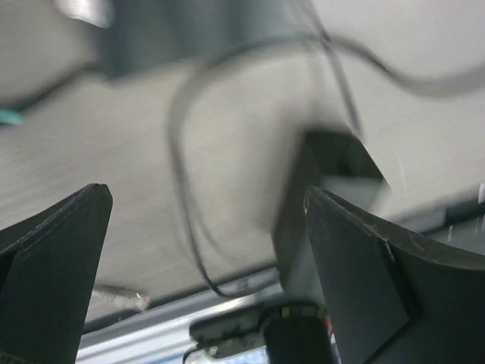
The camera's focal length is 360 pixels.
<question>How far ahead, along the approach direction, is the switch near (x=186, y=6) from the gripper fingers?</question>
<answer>6.9 cm in the pointing direction.</answer>
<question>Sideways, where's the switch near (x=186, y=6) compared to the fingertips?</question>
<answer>Roughly 0.8 cm left for the switch near (x=186, y=6).</answer>
